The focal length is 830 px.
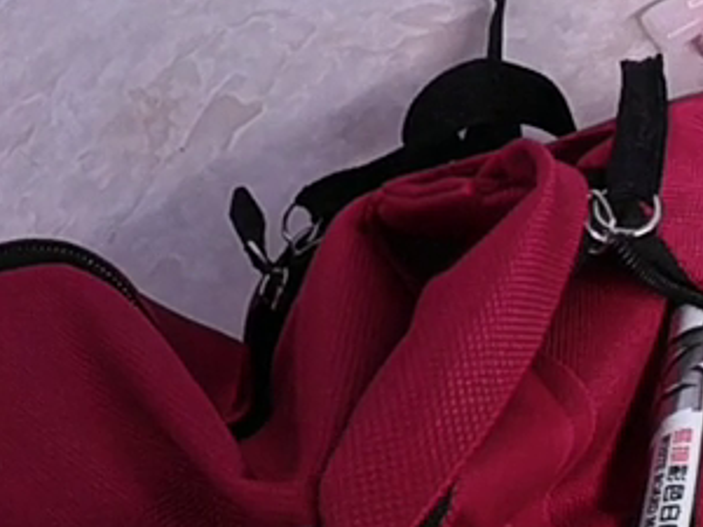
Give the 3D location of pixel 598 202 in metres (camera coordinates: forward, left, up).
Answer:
(0.146, -0.045, 0.010)

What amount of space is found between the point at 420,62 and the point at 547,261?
288 mm

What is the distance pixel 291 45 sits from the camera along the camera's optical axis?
41.0 centimetres

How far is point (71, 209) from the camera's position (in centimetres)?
40.3

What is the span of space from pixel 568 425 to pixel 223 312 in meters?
0.250

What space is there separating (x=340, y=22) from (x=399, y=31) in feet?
0.106

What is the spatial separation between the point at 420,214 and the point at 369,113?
0.240 metres

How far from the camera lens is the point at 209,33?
16.79 inches

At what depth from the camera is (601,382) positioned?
5.56 inches

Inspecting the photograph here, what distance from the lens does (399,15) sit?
0.401 meters

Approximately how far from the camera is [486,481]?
113 millimetres

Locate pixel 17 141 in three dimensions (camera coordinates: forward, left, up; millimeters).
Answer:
(430, 185, 65)

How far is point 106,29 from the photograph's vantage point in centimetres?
44.6

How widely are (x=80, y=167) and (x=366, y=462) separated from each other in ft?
1.167

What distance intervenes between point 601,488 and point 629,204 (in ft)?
0.171

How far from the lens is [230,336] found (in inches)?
14.03

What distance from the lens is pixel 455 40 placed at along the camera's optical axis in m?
0.388

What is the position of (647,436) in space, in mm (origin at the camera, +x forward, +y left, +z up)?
(148, -56, -34)
